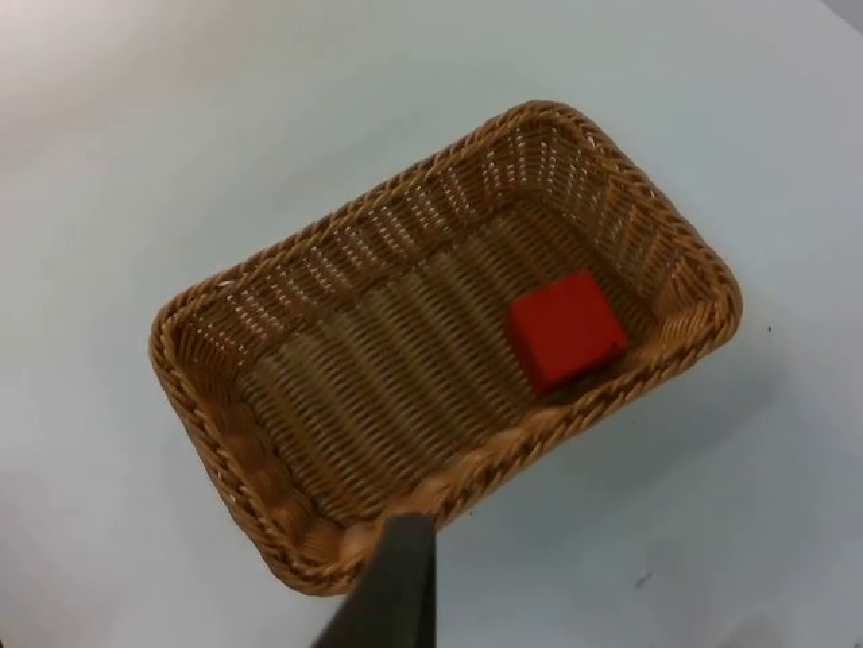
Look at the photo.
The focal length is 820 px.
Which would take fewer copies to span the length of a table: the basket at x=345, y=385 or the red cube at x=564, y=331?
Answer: the basket
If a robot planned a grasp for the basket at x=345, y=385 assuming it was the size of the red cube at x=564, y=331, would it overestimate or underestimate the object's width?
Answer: underestimate
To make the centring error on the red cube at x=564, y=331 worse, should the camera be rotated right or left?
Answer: left
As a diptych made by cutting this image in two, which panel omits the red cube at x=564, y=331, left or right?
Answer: left
